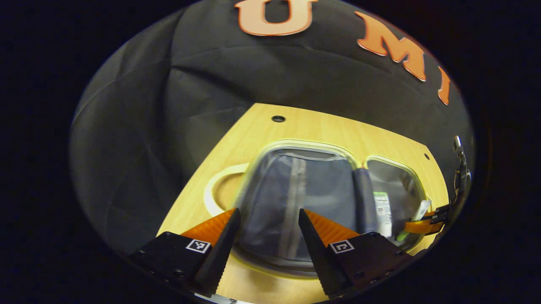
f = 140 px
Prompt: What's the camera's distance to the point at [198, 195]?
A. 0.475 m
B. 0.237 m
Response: B. 0.237 m

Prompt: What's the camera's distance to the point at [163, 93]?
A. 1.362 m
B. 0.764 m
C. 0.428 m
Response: C. 0.428 m

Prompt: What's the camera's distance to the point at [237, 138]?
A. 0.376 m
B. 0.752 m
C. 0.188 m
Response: A. 0.376 m

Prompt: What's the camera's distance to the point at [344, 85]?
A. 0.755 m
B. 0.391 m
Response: B. 0.391 m

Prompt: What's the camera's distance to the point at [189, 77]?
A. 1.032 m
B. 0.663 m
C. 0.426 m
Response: C. 0.426 m

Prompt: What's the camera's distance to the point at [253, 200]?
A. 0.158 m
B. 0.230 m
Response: B. 0.230 m

